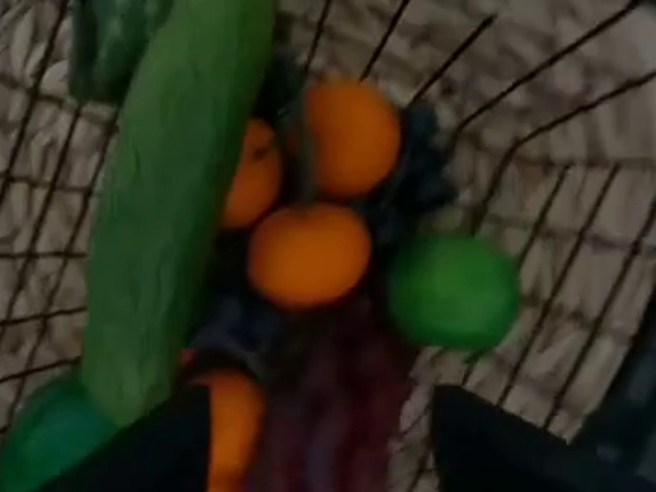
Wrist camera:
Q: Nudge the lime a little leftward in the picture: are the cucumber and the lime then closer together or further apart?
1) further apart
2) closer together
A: 2)
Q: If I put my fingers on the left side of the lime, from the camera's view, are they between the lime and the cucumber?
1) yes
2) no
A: 1)
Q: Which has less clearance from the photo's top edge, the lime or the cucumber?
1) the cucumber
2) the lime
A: 1)
